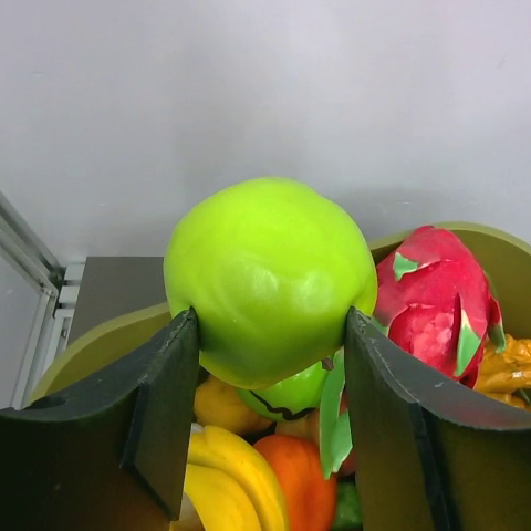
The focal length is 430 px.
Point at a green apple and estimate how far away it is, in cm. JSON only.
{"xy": [268, 277], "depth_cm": 12.9}
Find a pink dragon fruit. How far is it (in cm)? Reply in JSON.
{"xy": [433, 293], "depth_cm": 26.3}
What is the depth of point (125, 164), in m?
0.37
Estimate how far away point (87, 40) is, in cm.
27.5
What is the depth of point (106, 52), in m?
0.28
